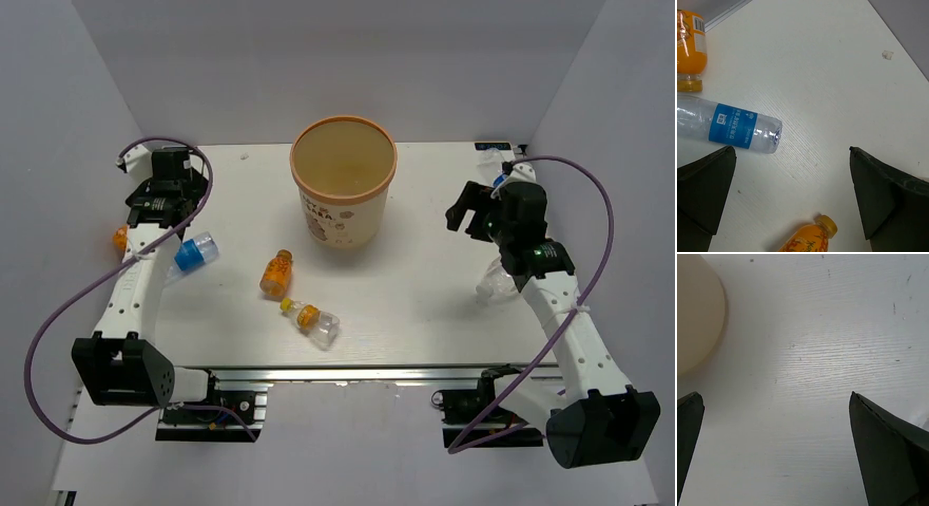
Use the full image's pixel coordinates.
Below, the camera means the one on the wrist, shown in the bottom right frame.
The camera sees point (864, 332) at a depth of 0.37 metres.
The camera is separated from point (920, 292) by 0.36 metres.
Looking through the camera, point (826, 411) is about 0.37 metres away.
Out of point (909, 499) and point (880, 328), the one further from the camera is point (880, 328).
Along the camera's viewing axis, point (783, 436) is 0.38 metres out.
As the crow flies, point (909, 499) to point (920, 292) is 0.33 metres.
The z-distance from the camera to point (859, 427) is 0.13 metres.
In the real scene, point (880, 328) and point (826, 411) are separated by 0.13 metres, point to point.
